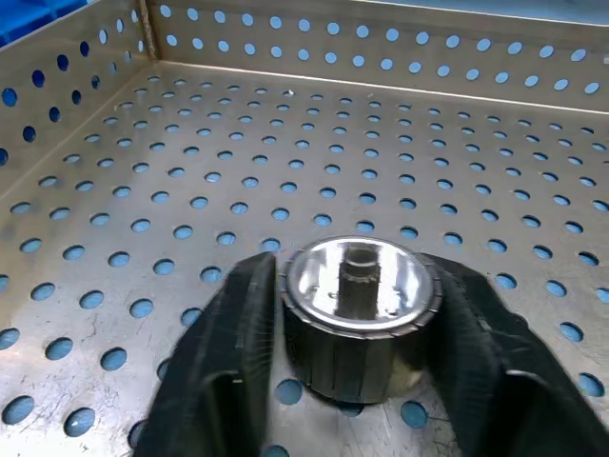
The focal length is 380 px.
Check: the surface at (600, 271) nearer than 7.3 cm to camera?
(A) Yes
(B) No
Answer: B
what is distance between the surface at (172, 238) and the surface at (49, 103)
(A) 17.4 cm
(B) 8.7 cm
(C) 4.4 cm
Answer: B
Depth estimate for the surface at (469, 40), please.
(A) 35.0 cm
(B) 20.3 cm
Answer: B
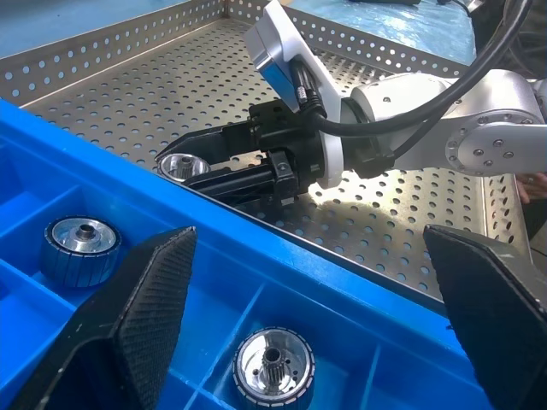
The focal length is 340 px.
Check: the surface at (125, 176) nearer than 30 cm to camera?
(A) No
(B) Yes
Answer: B
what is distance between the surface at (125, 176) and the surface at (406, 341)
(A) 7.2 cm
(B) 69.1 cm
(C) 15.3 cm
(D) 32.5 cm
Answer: C
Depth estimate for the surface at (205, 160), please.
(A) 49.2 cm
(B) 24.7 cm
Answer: B
